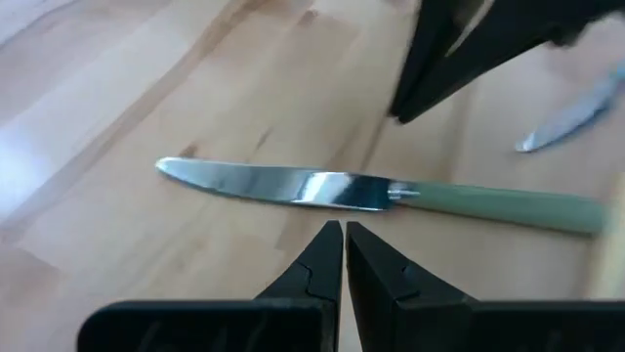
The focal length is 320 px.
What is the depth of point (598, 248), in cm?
15.2
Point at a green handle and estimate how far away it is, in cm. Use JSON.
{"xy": [567, 213], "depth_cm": 15.5}
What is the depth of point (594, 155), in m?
0.186
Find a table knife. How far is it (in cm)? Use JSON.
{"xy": [296, 186], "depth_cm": 15.6}
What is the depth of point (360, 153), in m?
0.172
